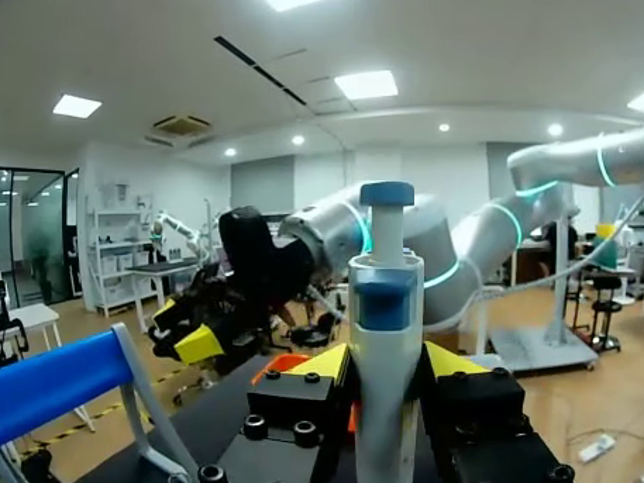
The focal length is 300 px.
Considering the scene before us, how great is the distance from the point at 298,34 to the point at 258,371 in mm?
2304

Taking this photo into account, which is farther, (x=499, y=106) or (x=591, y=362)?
(x=499, y=106)

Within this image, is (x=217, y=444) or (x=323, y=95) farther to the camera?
(x=323, y=95)

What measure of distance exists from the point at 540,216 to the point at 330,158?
538.9 centimetres

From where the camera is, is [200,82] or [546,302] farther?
[546,302]

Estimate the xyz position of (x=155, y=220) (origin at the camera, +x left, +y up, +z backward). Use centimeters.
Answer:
(160.6, 18.4, -254.0)

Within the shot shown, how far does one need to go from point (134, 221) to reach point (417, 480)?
5200 mm

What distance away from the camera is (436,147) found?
16.008ft

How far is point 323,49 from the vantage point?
2218 millimetres

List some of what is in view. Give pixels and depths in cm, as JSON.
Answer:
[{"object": "pipette", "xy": [386, 368], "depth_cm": 9.1}]

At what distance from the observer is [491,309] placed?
319.3 cm

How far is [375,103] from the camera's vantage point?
3.51 meters

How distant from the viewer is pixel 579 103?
244.8 centimetres

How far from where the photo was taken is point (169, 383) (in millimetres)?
1937

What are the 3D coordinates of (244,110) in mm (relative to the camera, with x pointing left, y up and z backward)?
(1073, 1668, -3554)

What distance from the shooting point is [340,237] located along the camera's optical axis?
14.76 inches

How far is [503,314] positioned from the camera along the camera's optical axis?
9.705 ft

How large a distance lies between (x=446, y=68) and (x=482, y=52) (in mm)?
467
